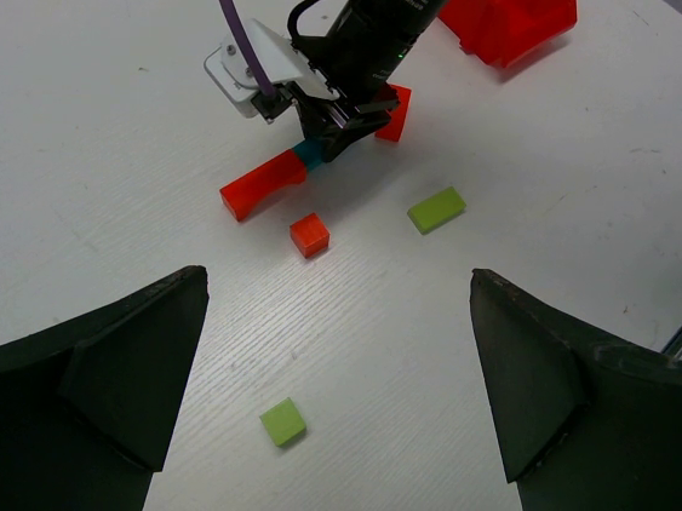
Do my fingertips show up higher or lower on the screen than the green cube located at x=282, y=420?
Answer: higher
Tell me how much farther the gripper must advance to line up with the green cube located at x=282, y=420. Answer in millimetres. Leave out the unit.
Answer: 25
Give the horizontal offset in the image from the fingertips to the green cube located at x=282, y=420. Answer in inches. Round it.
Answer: left: 2
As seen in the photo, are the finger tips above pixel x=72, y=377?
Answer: yes
